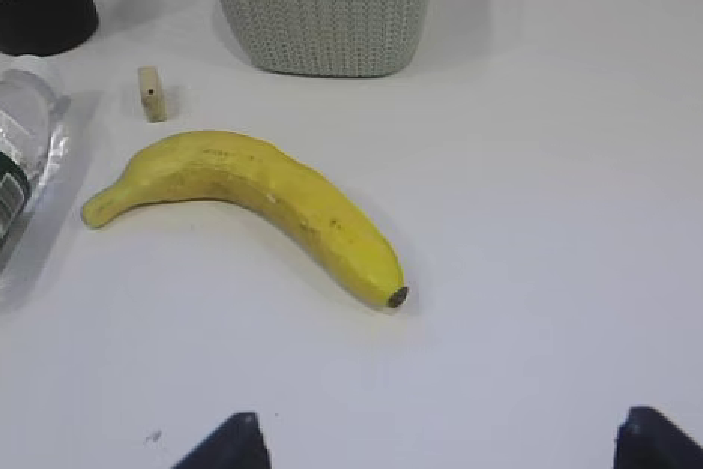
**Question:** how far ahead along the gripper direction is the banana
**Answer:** 314 mm

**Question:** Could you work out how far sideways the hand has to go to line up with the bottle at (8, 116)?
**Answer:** Left: 237 mm

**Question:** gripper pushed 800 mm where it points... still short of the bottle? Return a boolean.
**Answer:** False

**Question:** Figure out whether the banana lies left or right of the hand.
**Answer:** Left

